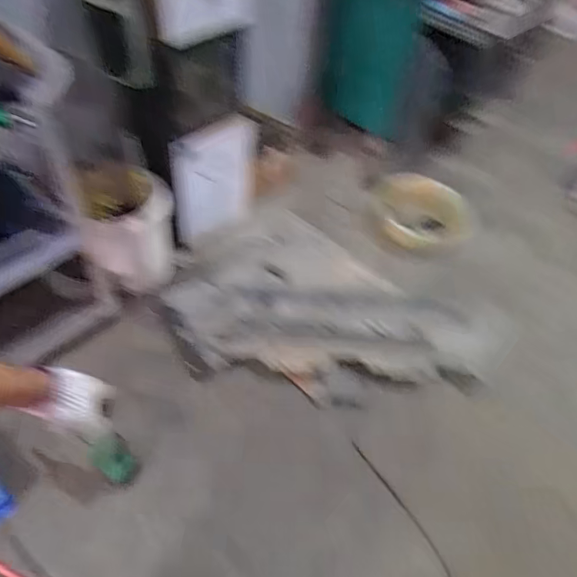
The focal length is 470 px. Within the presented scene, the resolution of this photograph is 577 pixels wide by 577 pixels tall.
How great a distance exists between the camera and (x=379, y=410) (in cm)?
186.6

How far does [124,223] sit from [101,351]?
0.445 metres

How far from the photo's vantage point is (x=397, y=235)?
201.3 centimetres

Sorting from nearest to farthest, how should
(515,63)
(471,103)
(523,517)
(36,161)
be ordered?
(36,161)
(523,517)
(515,63)
(471,103)

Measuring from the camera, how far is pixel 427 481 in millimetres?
1846

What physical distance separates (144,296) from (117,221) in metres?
0.329

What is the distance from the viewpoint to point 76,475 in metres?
1.374

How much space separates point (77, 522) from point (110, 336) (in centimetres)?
56.8

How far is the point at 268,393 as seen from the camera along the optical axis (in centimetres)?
156.6

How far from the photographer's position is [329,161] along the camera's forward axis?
2190 millimetres

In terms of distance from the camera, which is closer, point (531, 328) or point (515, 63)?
point (531, 328)

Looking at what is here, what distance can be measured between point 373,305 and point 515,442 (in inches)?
28.50

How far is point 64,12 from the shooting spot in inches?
46.81

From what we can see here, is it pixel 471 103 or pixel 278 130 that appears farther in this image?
pixel 471 103

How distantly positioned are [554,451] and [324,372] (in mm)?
897

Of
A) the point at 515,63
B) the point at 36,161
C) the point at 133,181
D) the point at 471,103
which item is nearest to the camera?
the point at 36,161

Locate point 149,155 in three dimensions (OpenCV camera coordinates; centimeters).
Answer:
(-46.5, -44.5, 158.0)

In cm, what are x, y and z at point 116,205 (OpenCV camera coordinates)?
(-58.5, -28.4, 160.4)

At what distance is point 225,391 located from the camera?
1.557 m

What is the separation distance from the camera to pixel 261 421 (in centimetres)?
154.9

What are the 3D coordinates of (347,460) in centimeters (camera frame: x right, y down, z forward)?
(18.8, 54.9, 150.4)

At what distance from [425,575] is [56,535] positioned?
100.7 cm

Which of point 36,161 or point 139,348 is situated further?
point 139,348
